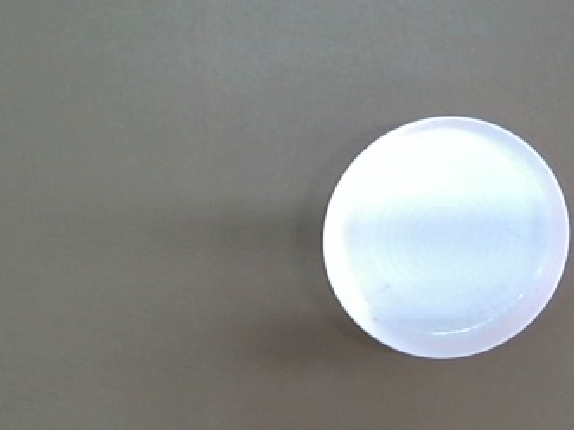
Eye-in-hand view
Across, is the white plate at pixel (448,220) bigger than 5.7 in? yes
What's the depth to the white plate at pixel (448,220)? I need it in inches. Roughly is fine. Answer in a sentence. The camera is separated from the white plate at pixel (448,220) by 20 in.
